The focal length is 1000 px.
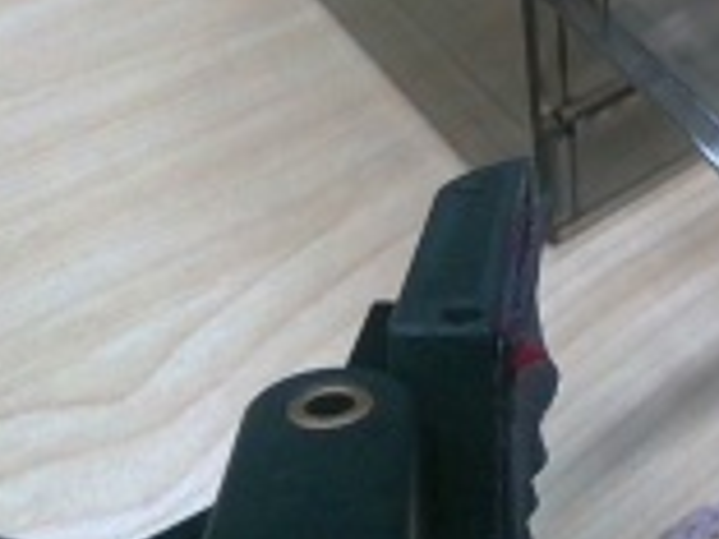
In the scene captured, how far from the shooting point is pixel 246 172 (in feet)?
0.821

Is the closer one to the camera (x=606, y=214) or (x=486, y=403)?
(x=486, y=403)

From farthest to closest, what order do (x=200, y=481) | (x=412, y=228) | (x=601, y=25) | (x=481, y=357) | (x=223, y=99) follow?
(x=223, y=99) > (x=412, y=228) > (x=200, y=481) > (x=601, y=25) > (x=481, y=357)

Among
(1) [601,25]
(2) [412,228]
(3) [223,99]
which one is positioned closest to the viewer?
(1) [601,25]

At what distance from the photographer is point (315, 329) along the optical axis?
22.1 centimetres

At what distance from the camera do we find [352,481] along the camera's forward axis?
0.223 ft

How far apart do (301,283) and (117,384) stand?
0.042 metres

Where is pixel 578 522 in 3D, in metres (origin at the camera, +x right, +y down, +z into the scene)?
(0.040, 0.047, 0.183)

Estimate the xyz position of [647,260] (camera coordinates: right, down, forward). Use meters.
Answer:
(0.063, -0.002, 0.213)

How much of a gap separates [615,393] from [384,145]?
8.8 centimetres

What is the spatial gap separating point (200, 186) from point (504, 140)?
0.080 meters

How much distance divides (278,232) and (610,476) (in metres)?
0.095

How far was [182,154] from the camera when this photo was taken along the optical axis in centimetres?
25.8

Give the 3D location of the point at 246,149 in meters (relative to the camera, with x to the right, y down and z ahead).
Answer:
(-0.026, -0.030, 0.255)

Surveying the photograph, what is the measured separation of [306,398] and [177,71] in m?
0.212

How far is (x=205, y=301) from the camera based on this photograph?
23.1 cm

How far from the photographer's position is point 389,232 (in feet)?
0.761

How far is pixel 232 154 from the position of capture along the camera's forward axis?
0.255 m

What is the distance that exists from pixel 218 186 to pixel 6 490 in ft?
0.261

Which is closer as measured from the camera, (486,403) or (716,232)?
(486,403)

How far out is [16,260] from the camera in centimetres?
24.7

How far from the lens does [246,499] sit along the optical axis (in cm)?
6.8
